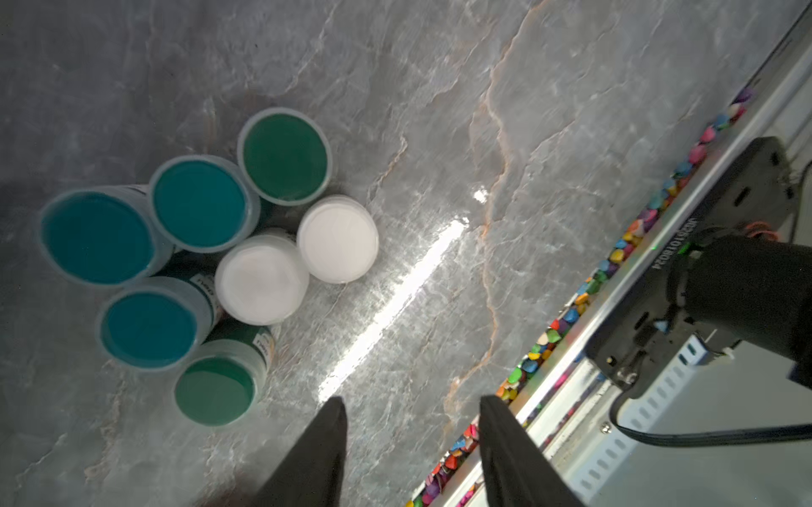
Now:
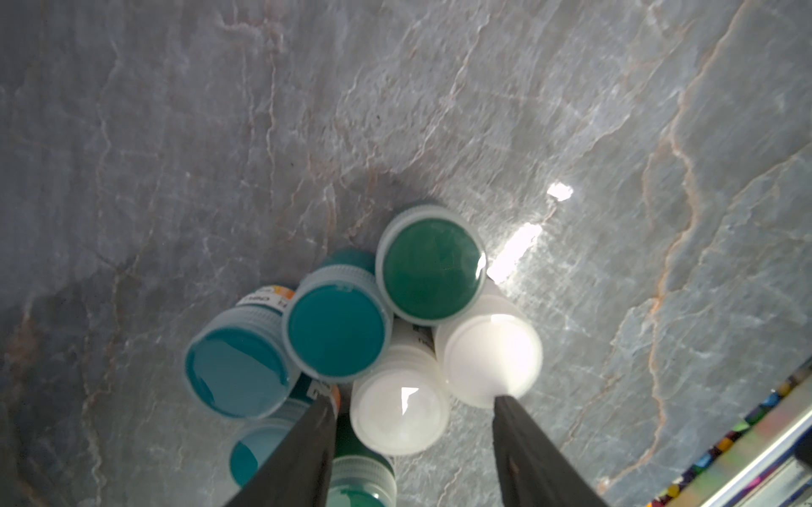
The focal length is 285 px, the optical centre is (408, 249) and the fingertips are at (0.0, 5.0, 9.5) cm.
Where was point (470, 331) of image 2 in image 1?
[319, 216]
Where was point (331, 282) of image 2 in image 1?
[196, 160]
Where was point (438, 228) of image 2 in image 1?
[292, 122]
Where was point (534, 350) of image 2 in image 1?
[372, 239]
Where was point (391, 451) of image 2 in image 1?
[254, 321]
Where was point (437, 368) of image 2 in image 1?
[296, 251]
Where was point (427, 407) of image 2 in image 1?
[285, 280]
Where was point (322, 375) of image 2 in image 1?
[187, 245]
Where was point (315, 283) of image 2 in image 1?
[181, 159]
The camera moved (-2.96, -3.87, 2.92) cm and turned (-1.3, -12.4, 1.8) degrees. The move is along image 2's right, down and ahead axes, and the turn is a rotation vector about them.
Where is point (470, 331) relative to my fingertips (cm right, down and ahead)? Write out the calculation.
In image 1: (319, 216)
Lens distortion: small
With the camera's turn undone = (319, 216) rotated by (1.3, 12.4, -1.8) degrees = (382, 213)
Parallax in y = 213 - 331 = -118 px
Pixels from centre = 213 - 249 = -36 px
Depth = (focal length · move down - pixels from centre · move ahead) / parallax = (285 · (-3.87) - (-36) · 2.92) / (-118) = (-1102.95 - (-105.12)) / (-118) = -997.83 / (-118) = 8.5 cm
Right of the camera = (x - centre x) · depth / focal length = (470 - 408) · 8.5 / 285 = 1.8 cm
Down from the camera = (y - centre y) · depth / focal length = (331 - 249) · 8.5 / 285 = 2.4 cm
From the fingertips = (right, down, depth) - fingertips = (1.8, 2.4, 8.5) - (0.0, 5.0, 9.5) = (1.8, -2.6, -1.0) cm
Is that point where the fingertips would close? no
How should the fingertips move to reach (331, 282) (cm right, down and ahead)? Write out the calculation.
In image 1: (196, 160)
Lens distortion: small, but non-square pixels can throw off triangulation
Estimated depth ≈ 8.3 cm
Right of the camera = (x - centre x) · depth / focal length = (331 - 408) · 8.3 / 285 = -2.2 cm
Down from the camera = (y - centre y) · depth / focal length = (282 - 249) · 8.3 / 285 = 1.0 cm
From the fingertips = (right, down, depth) - fingertips = (-2.2, 1.0, 8.3) - (0.0, 5.0, 9.5) = (-2.2, -4.0, -1.2) cm
Is that point where the fingertips would close? no
